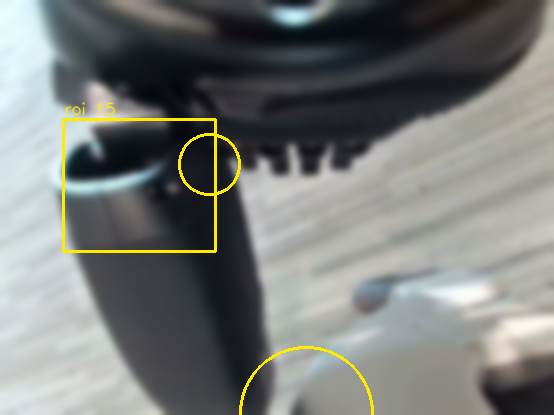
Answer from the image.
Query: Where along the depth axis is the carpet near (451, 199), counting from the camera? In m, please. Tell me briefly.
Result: It's about 0.561 meters away.
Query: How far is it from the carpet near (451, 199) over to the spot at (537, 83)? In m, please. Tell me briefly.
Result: Just about 0.318 meters.
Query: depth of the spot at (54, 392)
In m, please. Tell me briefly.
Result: Around 0.740 meters.
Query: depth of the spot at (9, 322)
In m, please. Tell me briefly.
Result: Looks like 0.830 meters.
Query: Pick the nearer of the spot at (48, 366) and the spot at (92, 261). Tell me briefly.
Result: It's the spot at (92, 261).
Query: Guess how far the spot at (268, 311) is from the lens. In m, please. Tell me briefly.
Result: 0.622 meters from the camera.
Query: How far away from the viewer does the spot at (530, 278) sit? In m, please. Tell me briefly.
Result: Roughly 0.502 meters.
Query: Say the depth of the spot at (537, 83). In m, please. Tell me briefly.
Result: That's 0.553 meters.
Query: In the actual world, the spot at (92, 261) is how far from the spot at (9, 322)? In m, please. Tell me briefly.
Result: It comes to 1.231 meters.
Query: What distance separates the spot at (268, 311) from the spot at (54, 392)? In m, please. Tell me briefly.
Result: It's about 0.711 meters.
